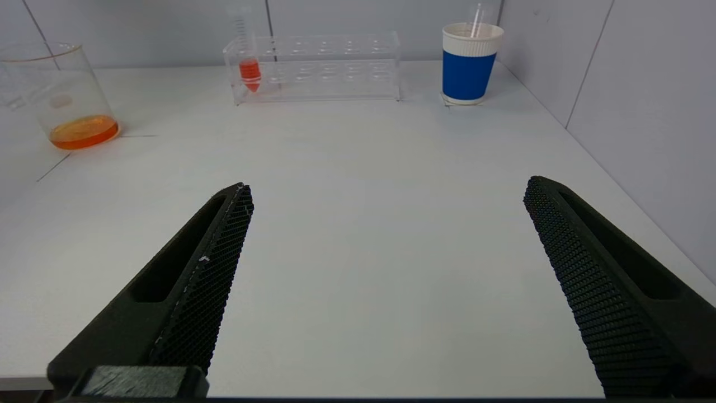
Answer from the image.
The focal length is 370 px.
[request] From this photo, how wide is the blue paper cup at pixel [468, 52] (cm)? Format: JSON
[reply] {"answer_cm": 6.3}
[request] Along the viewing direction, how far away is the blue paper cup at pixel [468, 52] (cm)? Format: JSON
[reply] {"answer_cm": 45.0}
